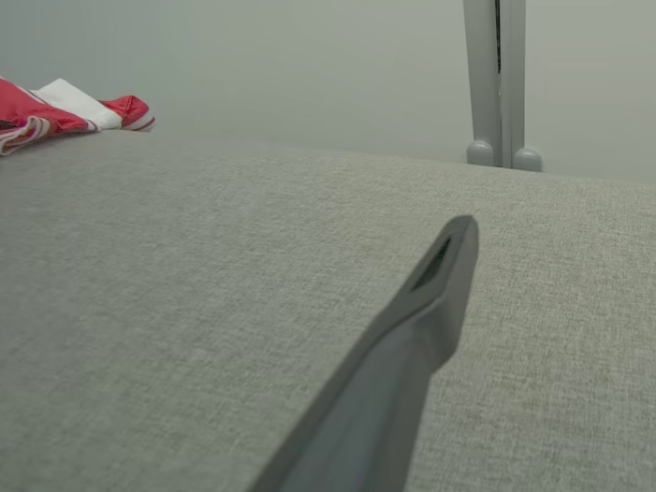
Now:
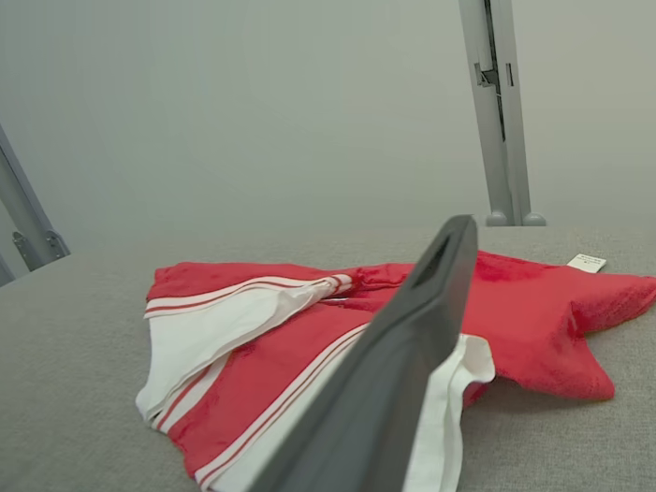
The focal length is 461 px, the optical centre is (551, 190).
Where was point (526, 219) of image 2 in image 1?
[517, 155]
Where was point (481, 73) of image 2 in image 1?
out of view
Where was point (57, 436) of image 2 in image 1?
out of view
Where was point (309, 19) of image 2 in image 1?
out of view
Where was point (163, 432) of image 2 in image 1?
out of view
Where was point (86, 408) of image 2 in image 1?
out of view
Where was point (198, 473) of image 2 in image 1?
out of view
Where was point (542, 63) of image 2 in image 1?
out of view
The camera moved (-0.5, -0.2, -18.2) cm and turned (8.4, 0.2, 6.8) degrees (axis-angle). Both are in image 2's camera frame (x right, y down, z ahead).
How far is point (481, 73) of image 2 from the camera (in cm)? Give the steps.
In image 1: out of view, so can't triangulate
Depth by eye ≈ 75.0 cm
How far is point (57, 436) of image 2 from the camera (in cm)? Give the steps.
In image 1: out of view, so can't triangulate
Depth by eye ≈ 27.2 cm
